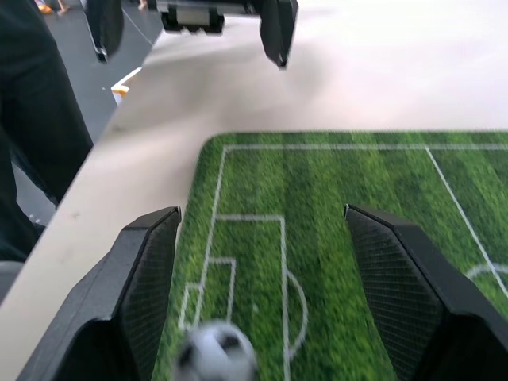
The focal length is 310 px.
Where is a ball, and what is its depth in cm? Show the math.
Pixel: (216, 352)
Edges: (180, 351), (254, 351)
Apparent size = 254 - 180 = 74 px
Actual size ≈ 2.3 cm
Depth = focal length · actual size / apparent size = 310 · 2.3 / 74 = 9.6 cm
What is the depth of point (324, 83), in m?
0.225
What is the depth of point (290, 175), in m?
0.153
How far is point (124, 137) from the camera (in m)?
0.195
